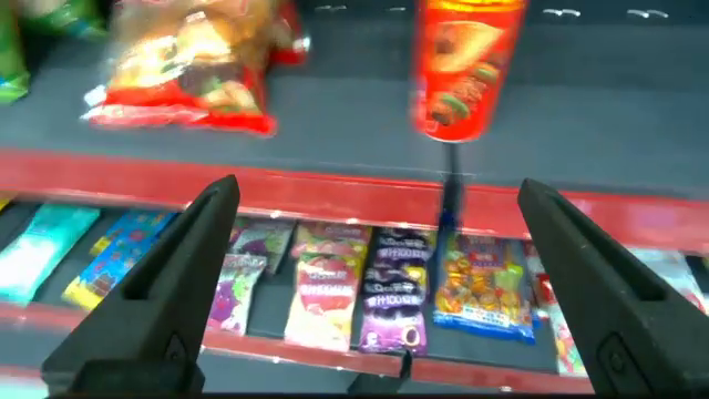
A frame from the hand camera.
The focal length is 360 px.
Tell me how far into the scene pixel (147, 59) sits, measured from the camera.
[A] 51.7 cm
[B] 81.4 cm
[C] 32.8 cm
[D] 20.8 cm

[C]

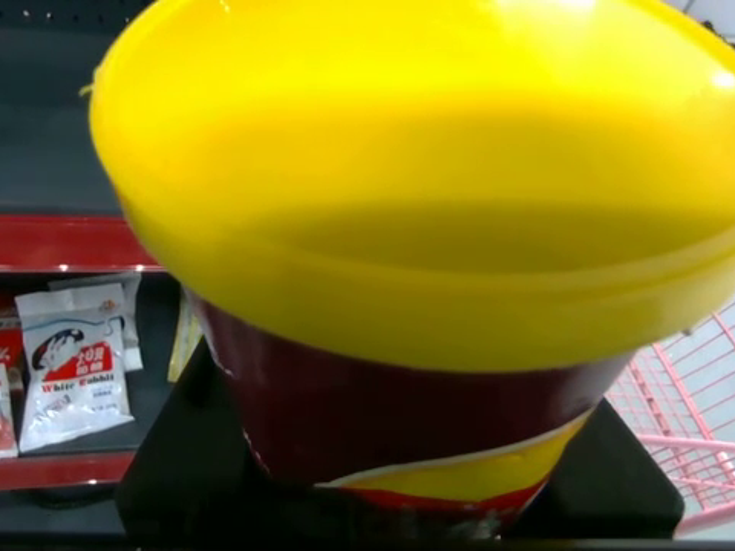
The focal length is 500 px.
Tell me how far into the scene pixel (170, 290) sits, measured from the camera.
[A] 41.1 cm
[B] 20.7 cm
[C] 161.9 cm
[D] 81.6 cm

[D]

